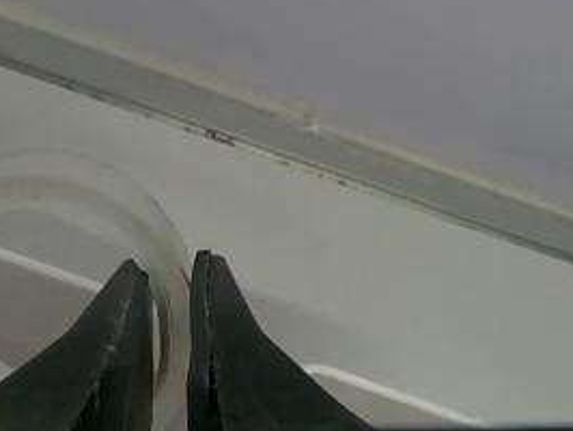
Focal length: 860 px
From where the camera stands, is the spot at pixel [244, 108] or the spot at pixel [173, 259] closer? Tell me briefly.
Should be the spot at pixel [173, 259].
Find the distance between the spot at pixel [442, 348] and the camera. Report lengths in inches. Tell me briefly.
I'd estimate 14.9 inches.
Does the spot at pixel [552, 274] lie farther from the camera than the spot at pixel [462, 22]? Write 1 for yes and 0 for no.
1
